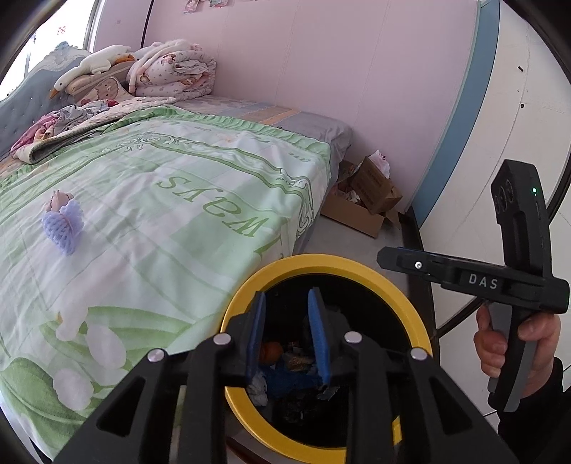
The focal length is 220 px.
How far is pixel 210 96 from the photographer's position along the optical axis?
1415 millimetres

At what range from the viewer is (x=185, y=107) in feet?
3.345

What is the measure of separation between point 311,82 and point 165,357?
1701mm

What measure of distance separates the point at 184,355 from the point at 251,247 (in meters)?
0.227

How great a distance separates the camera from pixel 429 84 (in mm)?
944

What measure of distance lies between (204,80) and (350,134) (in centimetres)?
120.0

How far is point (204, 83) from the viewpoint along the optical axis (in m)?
1.319

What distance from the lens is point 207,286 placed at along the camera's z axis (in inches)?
9.28

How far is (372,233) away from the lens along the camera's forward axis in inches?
52.93

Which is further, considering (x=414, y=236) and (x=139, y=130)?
(x=414, y=236)

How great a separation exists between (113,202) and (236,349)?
0.361 m

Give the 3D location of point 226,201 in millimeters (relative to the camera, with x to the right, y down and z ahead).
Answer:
(-100, -70, 355)

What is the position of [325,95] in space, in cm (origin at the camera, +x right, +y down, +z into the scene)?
(28.0, -104.9, 128.7)

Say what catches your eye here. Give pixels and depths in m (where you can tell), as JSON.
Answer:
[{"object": "purple foam net", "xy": [64, 225]}, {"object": "bed", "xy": [171, 200], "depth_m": 0.321}, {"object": "open cardboard box", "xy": [368, 196], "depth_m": 1.316}]

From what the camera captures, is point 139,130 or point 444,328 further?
point 444,328

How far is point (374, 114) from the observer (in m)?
1.247

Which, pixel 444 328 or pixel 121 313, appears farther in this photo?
pixel 444 328

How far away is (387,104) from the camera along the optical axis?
1.167 meters
